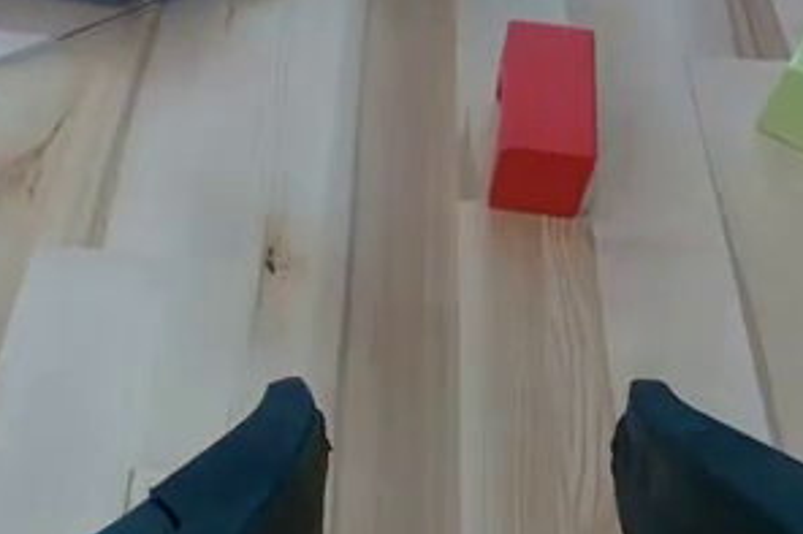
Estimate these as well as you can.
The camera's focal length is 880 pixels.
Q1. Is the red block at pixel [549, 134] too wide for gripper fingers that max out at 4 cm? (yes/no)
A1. No

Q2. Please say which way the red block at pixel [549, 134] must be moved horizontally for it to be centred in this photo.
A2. Left

